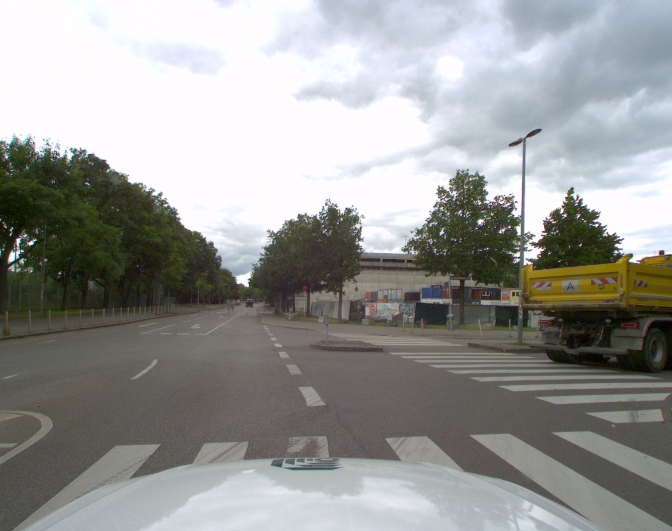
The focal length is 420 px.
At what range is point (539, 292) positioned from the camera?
37.8 ft

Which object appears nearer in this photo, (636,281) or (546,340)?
(636,281)

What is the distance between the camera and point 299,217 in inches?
1779

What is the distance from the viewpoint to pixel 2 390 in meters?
6.56

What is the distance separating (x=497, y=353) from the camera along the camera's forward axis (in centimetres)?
1423

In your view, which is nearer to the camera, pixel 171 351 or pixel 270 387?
pixel 270 387

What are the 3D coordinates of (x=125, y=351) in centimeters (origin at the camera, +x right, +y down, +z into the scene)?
(-664, 267, 1240)

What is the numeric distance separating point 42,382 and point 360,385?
5996mm

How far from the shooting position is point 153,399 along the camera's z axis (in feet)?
20.5

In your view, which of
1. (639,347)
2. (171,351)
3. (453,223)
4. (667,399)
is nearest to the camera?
(667,399)

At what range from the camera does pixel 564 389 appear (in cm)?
754

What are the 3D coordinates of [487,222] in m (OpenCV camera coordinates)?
(10.44, -2.88, 30.80)

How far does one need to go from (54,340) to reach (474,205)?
2716 cm

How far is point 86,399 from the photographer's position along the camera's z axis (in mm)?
6162

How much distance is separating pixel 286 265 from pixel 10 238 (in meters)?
26.2

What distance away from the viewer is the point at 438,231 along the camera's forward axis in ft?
99.5

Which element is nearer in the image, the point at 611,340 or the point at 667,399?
the point at 667,399

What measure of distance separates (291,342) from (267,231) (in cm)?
3680

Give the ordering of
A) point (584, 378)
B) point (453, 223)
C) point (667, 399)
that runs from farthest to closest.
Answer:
point (453, 223) → point (584, 378) → point (667, 399)

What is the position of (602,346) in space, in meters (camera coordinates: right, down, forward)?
(6.56, 2.02, 10.89)

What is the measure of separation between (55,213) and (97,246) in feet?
34.4

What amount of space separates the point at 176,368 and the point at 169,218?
140 feet

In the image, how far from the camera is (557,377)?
9.10m
